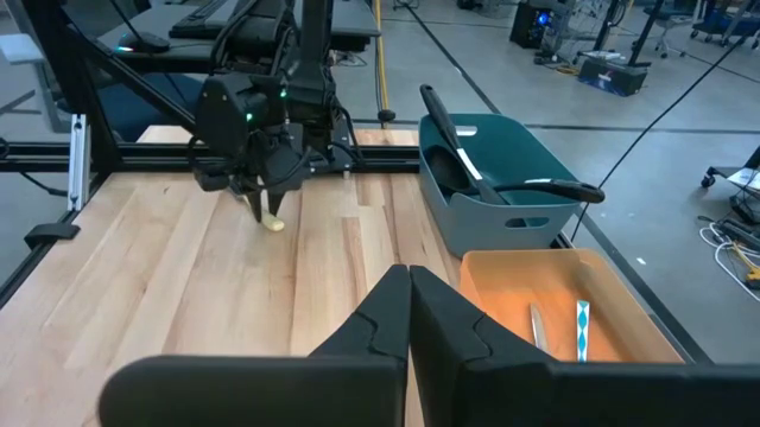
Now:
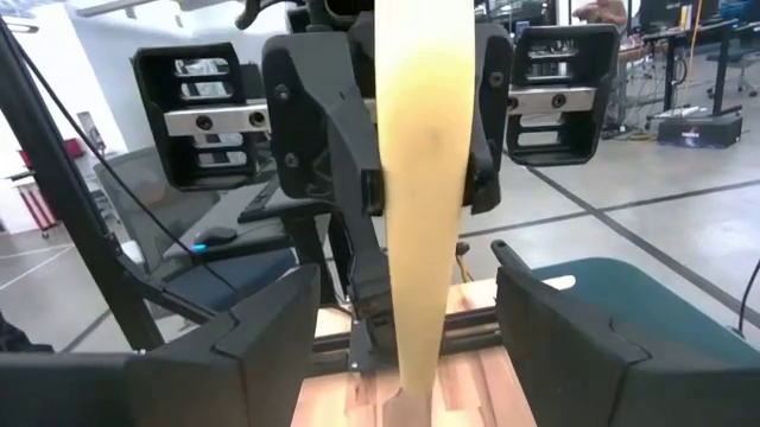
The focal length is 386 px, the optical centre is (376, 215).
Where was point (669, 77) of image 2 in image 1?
[607, 18]
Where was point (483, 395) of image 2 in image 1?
[388, 200]
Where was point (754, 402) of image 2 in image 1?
on the gripper
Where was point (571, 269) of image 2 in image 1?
[478, 121]
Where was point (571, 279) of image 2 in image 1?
[475, 129]
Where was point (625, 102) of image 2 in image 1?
[564, 32]
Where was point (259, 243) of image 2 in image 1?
[193, 61]
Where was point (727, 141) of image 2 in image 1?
[628, 91]
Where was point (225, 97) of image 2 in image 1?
out of view
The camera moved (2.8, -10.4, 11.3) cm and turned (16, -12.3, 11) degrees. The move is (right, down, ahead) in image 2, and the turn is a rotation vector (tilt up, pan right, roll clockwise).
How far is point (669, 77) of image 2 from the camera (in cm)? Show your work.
Match in image 1: (607, 18)
Lens distortion: small
Without the rotation = (607, 18) rotated by (-16, 12.3, -11) degrees = (664, 73)
Disparity in x = 664 - 669 = -5 px, too small to triangulate
Depth ≈ 398.3 cm
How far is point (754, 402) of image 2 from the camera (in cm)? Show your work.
Match in image 1: it moves with the camera, so can't triangulate
Depth ≈ 4.1 cm
